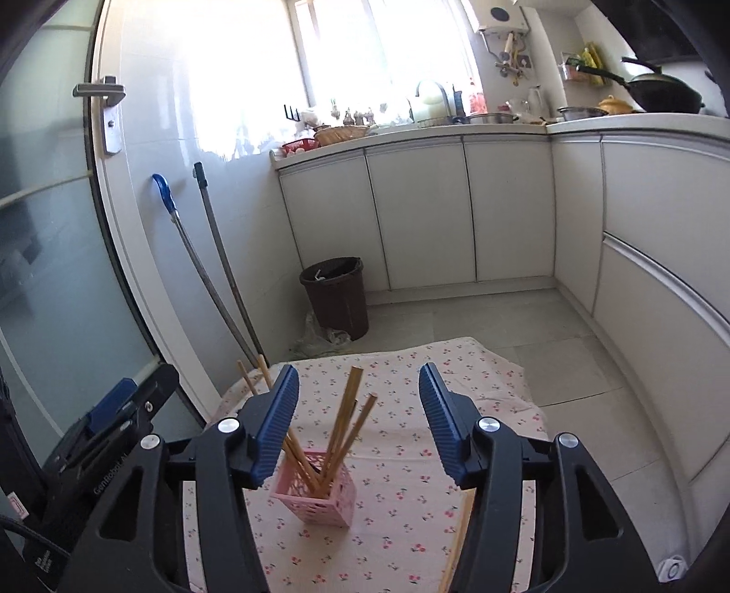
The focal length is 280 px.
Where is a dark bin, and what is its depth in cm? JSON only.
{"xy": [336, 297], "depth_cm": 104.5}
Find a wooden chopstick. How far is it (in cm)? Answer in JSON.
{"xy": [341, 454], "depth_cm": 26.2}
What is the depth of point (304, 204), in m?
1.18
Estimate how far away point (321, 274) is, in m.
1.19
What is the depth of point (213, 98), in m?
0.68
